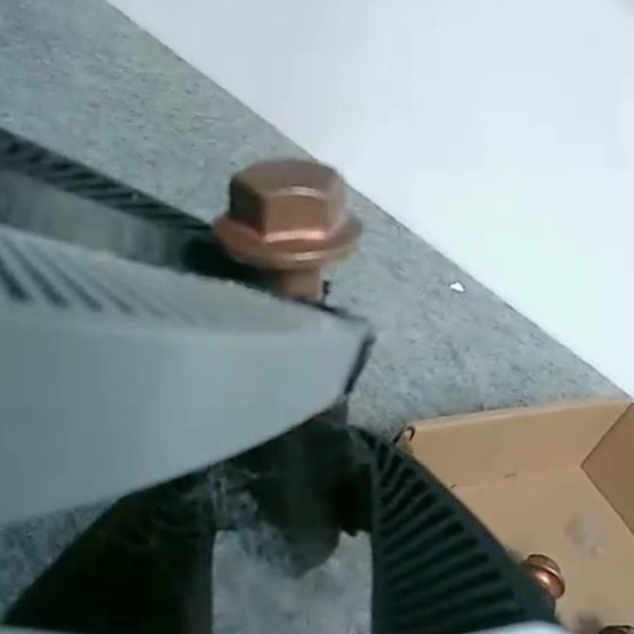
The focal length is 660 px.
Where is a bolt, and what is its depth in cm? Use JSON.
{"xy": [286, 227], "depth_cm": 8.9}
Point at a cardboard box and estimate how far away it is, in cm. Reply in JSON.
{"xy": [580, 484], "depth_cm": 34.5}
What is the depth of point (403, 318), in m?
0.408
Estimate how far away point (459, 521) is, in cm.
9.5
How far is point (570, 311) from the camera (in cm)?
46.5
